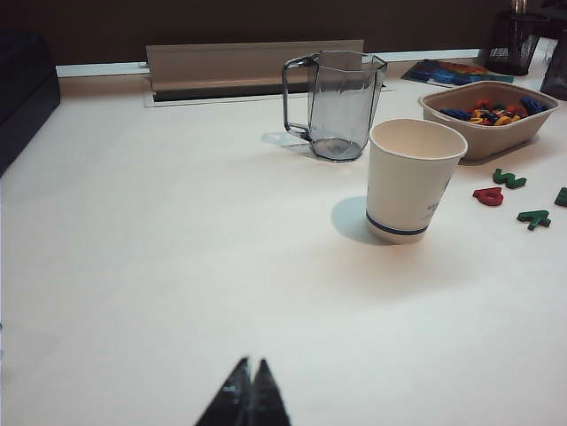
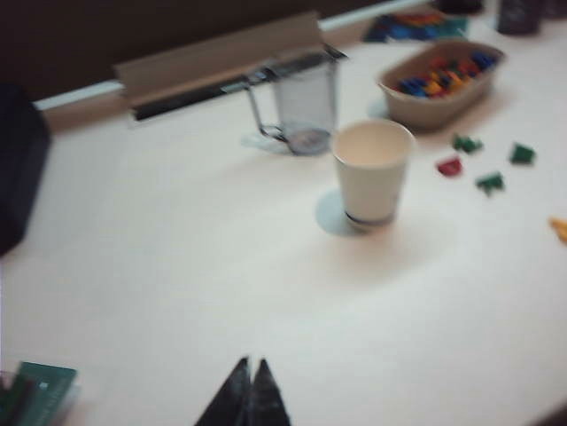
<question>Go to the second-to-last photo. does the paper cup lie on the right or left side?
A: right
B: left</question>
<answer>A</answer>
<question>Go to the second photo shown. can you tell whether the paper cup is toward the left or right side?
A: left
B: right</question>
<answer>B</answer>
